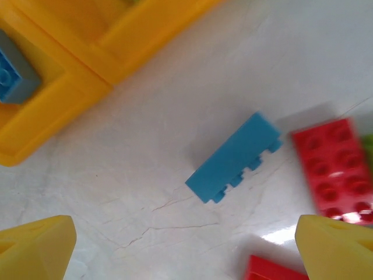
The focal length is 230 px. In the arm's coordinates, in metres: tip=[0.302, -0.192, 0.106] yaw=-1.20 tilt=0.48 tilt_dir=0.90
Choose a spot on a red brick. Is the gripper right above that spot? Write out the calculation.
Red brick: pixel (335, 169)
Spot straight below the gripper: (206, 192)
Offset right in the image ~ 0.076 m
Offset up in the image ~ 0.016 m
Image right, in the arm's axes = (cos(yaw), sin(yaw)) = (cos(-1.20), sin(-1.20)) = (0.362, -0.932)
Image up, in the arm's axes = (-sin(yaw), cos(yaw)) = (0.932, 0.362)
Move = offset right * image right + offset up * image up = 0.076 * (0.362, -0.932) + 0.016 * (0.932, 0.362) = (0.042, -0.065) m
New position = tip + move = (0.302, -0.192) + (0.042, -0.065) = (0.344, -0.257) m
Length of the move = sqrt(0.042**2 + (-0.065)**2) = 0.077 m
Lined up (within 0.02 m)? 0.077 >= 0.02, so no
